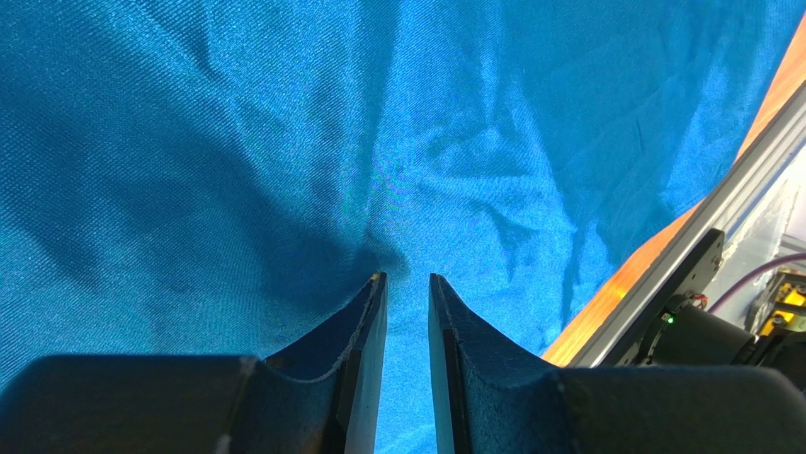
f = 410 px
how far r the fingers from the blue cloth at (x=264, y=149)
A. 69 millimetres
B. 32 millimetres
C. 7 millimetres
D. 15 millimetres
A.
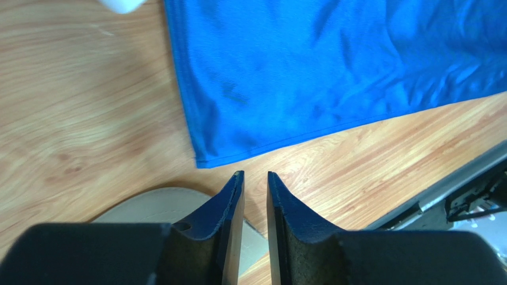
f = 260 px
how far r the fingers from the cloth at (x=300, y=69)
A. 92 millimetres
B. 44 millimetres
A.
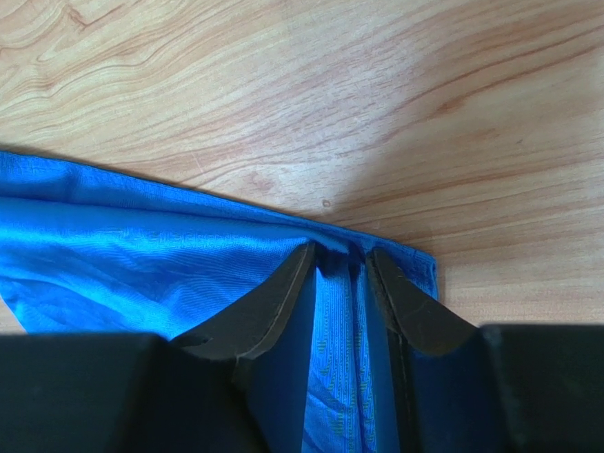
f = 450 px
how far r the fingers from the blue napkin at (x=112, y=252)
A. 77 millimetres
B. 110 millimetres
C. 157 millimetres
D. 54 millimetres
B.
